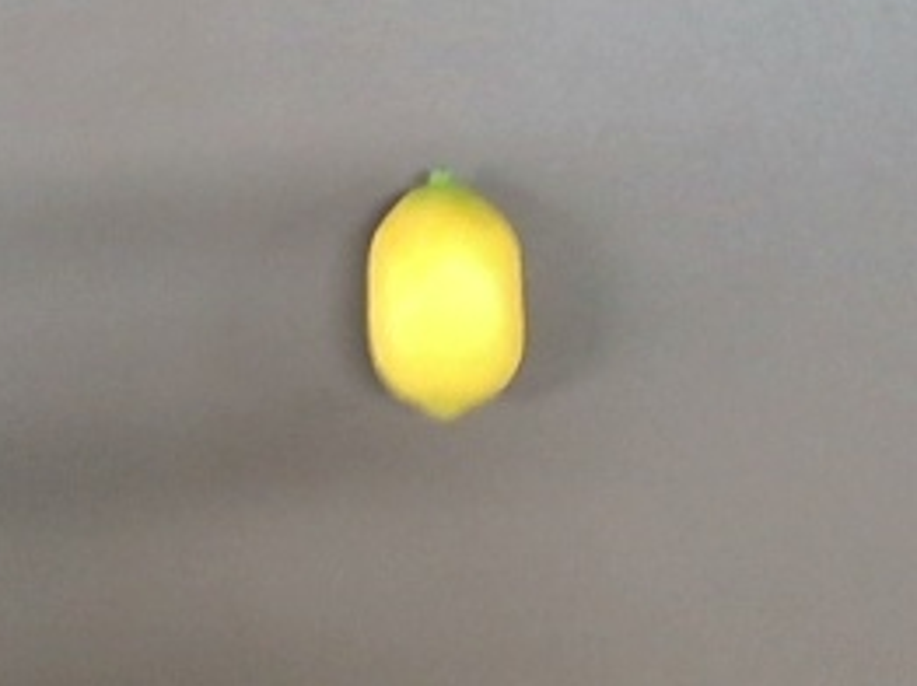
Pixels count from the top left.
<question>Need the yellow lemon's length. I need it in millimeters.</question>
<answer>approximately 92 millimeters</answer>
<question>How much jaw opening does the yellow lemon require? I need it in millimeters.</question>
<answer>approximately 56 millimeters</answer>
